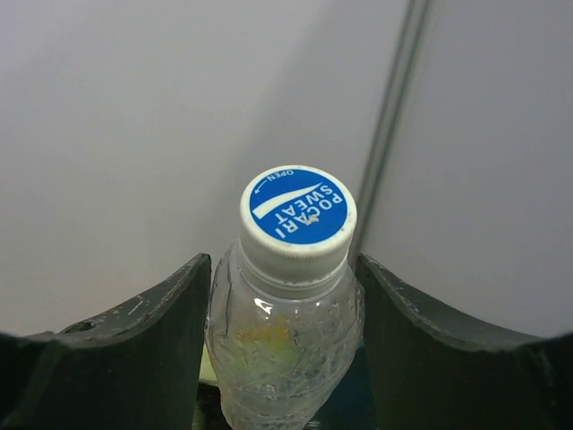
Is point (414, 282) nearer to the point the photo was taken from than point (168, 287)? Format: JSON
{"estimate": false}

is point (75, 26) closer than 22 cm to the camera
Format: JSON
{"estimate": false}

Could you estimate how far point (507, 292) is from the camera (centimeters)? Format: JSON
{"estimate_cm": 41.0}

Say which is nearer to the lens: point (93, 71) or point (114, 178). Format: JSON
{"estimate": "point (93, 71)"}

the depth at point (321, 218) (centimeters)? Format: JSON
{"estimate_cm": 9.8}

What's the length of the vector from point (321, 218) to point (507, 292) (centimeters)? Format: JSON
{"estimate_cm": 40.8}

